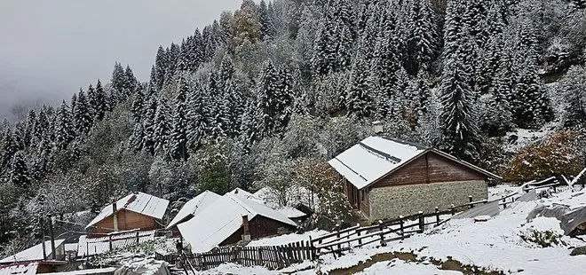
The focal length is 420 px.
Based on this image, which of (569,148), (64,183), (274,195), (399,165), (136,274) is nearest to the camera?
(136,274)

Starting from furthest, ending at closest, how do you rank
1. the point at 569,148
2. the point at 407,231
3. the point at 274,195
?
the point at 274,195 → the point at 569,148 → the point at 407,231

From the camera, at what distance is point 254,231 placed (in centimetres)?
2930

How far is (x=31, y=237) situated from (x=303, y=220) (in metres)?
42.7

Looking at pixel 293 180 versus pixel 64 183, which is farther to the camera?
pixel 64 183

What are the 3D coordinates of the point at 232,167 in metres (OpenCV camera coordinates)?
(-7.91, 3.87, 54.41)

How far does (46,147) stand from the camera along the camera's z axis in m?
78.7

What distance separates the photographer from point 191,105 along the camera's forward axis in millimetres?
62375

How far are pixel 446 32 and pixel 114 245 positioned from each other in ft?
175

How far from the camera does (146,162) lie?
6312 cm

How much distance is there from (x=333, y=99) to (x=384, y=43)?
1256 centimetres

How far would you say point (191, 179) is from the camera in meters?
58.2

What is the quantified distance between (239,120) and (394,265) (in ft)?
180

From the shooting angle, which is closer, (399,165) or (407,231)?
(407,231)

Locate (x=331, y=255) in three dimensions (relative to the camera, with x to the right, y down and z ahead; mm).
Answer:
(1508, 4629, 16328)

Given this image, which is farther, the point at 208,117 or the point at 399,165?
the point at 208,117

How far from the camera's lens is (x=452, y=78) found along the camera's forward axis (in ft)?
135

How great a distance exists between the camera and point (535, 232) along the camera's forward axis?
11000mm

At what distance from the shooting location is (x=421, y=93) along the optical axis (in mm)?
54375

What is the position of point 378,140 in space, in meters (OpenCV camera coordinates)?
(6.96, 0.25, 33.97)

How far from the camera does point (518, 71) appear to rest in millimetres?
49469

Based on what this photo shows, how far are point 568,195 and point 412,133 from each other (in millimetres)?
35525

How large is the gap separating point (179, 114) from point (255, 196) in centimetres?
2522
